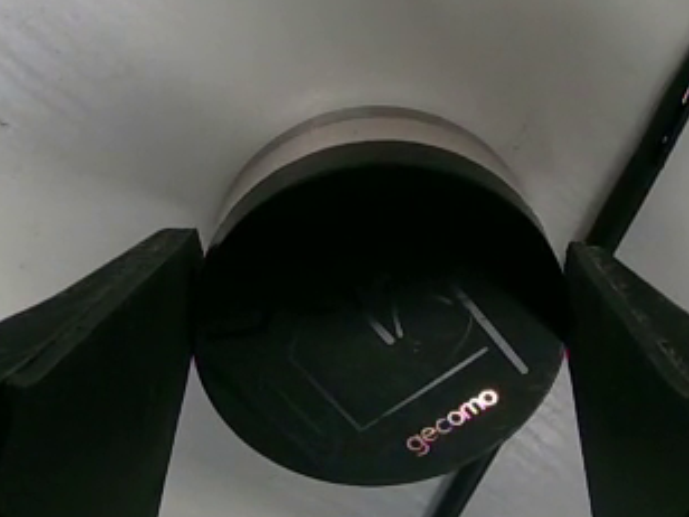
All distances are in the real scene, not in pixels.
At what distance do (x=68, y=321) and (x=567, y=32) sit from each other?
0.311 feet

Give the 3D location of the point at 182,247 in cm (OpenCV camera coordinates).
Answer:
(-2.5, -0.2, 14.2)

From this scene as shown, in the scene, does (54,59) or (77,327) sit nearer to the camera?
(77,327)

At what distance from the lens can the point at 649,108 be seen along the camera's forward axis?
0.155 metres

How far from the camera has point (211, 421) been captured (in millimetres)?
185

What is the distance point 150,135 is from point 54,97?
0.017 m

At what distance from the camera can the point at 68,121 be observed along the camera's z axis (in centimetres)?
15.4

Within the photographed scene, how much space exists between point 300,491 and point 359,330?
0.064 m

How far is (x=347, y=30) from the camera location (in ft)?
0.484

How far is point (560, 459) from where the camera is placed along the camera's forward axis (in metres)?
0.192

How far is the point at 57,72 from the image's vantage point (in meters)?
0.150

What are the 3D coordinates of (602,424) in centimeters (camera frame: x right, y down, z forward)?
(3.4, 2.2, 11.7)

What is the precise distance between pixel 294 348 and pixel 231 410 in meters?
0.016

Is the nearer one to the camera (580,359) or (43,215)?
(580,359)

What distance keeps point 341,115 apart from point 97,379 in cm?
6.8

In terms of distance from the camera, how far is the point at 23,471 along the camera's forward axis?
3.49 inches

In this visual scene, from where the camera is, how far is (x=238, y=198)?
150 mm

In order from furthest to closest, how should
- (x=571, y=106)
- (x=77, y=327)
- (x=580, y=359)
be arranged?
(x=571, y=106)
(x=580, y=359)
(x=77, y=327)

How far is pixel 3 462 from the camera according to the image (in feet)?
0.277

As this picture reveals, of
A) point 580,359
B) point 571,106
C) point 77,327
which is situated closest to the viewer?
point 77,327

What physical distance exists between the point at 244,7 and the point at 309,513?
0.360ft

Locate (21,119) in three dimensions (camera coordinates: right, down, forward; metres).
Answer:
(-0.056, -0.024, 0.154)

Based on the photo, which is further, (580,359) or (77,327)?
(580,359)
